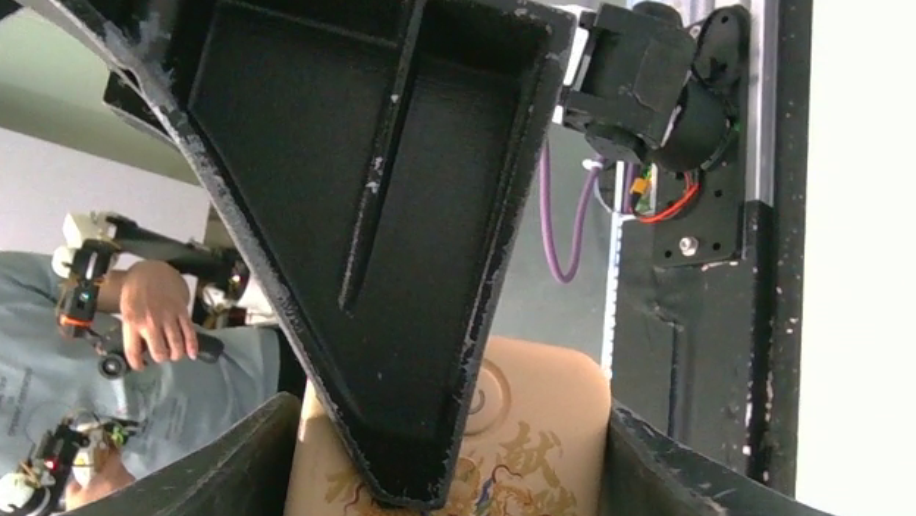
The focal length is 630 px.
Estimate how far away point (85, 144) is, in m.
1.817
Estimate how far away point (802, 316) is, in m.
0.410
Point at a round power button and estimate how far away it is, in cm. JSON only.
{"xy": [489, 412], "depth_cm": 11.2}
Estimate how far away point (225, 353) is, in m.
1.086
